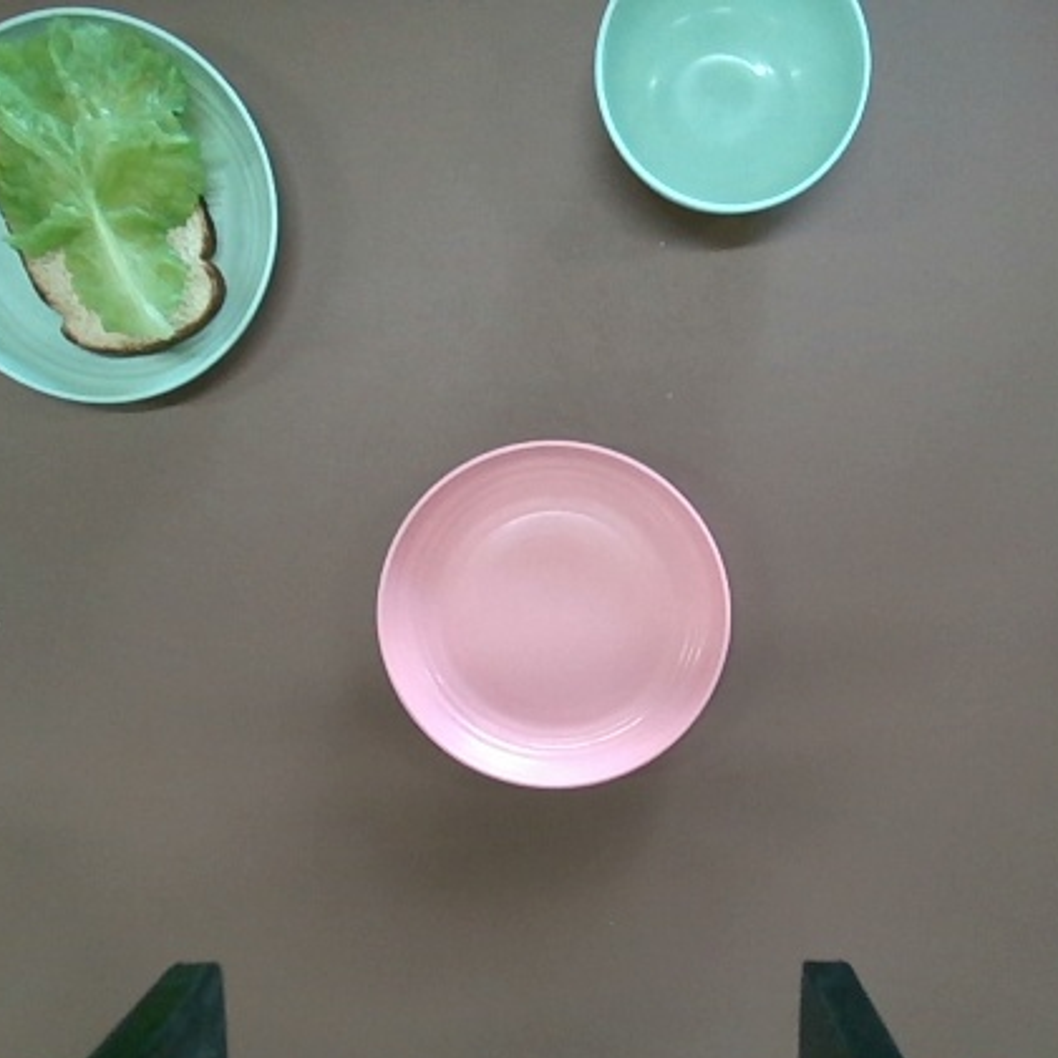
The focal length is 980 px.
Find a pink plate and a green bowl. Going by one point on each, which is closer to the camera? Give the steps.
Pink plate: at (555, 603), depth ≈ 56.9 cm
Green bowl: at (729, 99), depth ≈ 51.1 cm
Compare the depths: 51.1 < 56.9
Closer: green bowl
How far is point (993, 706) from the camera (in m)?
0.58
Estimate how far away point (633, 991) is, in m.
0.61
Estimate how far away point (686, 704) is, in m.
0.56
